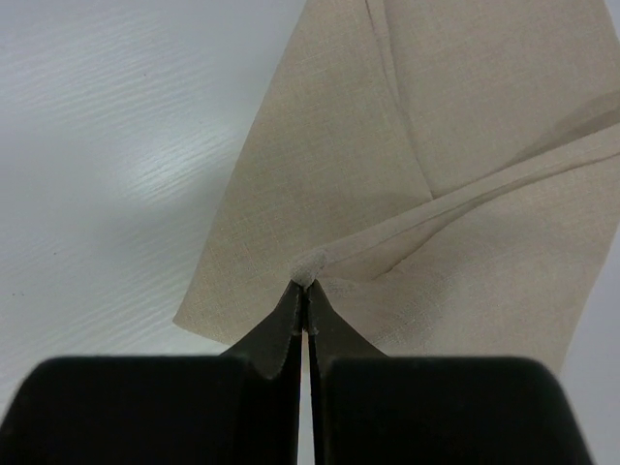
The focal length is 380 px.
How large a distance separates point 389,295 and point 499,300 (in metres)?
0.07

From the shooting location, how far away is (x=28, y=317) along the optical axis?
216 mm

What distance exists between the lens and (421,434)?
1.20 inches

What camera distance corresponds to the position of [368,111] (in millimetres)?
227

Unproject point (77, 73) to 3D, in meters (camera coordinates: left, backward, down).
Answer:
(0.135, -0.219, -0.094)

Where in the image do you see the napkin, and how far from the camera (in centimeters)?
(465, 145), 23.5 centimeters

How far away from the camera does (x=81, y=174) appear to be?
218 millimetres

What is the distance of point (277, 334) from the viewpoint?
0.300 feet

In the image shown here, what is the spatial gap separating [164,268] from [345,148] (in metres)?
0.13

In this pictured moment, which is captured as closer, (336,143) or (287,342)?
(287,342)

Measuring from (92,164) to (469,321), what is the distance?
241mm

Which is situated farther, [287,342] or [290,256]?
[290,256]

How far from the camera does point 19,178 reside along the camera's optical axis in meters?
0.22

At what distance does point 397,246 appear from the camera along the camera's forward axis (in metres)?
0.23

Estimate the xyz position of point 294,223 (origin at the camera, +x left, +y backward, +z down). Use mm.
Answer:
(8, -223, -6)

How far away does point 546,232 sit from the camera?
23.2 centimetres

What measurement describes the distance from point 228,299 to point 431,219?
0.13 metres
